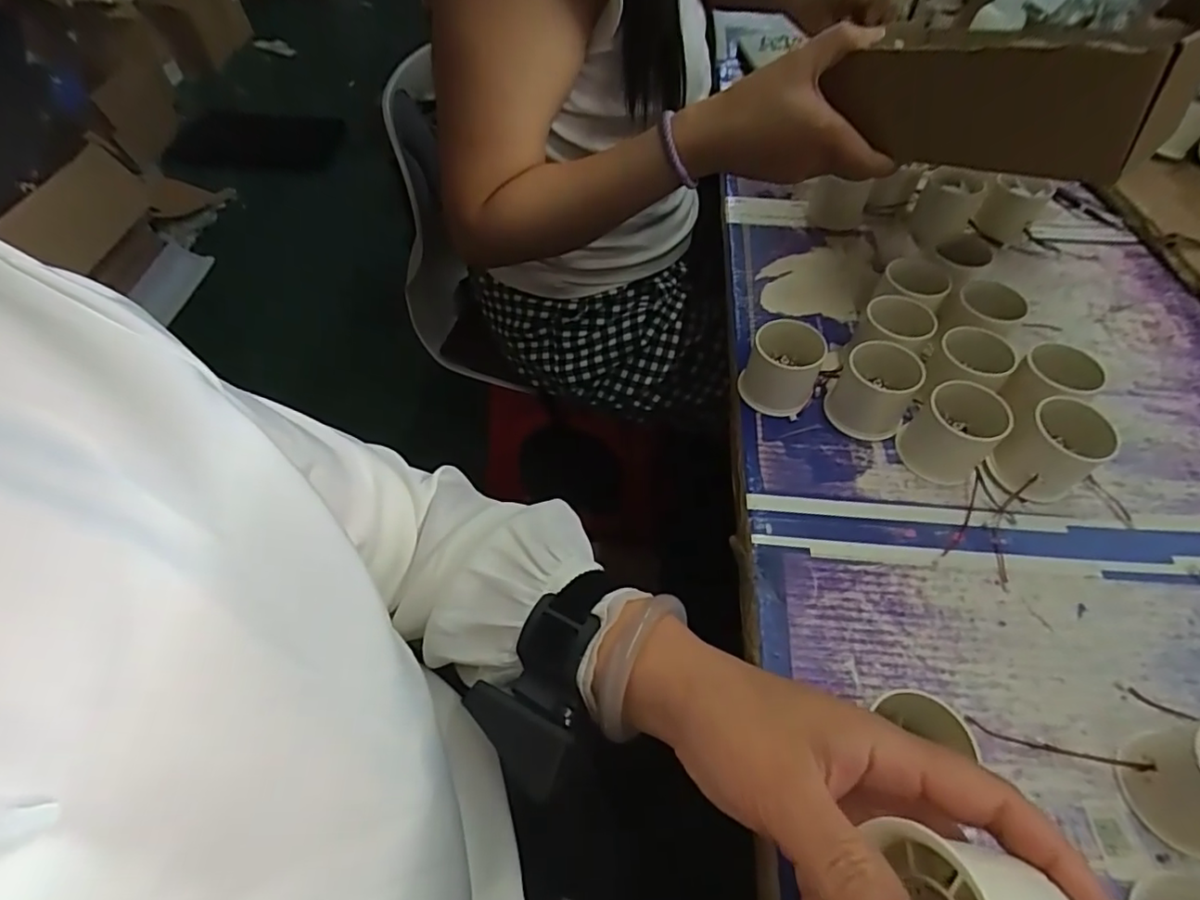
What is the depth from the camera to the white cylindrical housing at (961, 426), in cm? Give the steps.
Edges: (989, 390), (917, 475)
Actual size parallel to the image plane ~ 7.7 cm
Apparent size = sqrt((989 - 917)**2 + (475 - 390)**2) = 111 px
Focal length ~ 580 px
Depth = focal length * actual size / apparent size = 580 * 7.7 / 111 = 40.2 cm
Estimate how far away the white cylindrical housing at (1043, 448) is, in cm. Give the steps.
Edges: (1007, 492), (1097, 410)
Actual size parallel to the image plane ~ 8.1 cm
Apparent size = sqrt((1097 - 1007)**2 + (492 - 410)**2) = 122 px
Depth = focal length * actual size / apparent size = 580 * 8.1 / 122 = 38.5 cm
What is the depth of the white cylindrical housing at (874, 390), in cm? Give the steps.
Edges: (898, 344), (848, 436)
Actual size parallel to the image plane ~ 7.6 cm
Apparent size = sqrt((898 - 848)**2 + (436 - 344)**2) = 105 px
Depth = focal length * actual size / apparent size = 580 * 7.6 / 105 = 42.0 cm
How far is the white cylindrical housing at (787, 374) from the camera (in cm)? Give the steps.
Edges: (799, 320), (764, 414)
Actual size parallel to the image plane ~ 7.5 cm
Apparent size = sqrt((799 - 764)**2 + (414 - 320)**2) = 100 px
Depth = focal length * actual size / apparent size = 580 * 7.5 / 100 = 43.5 cm
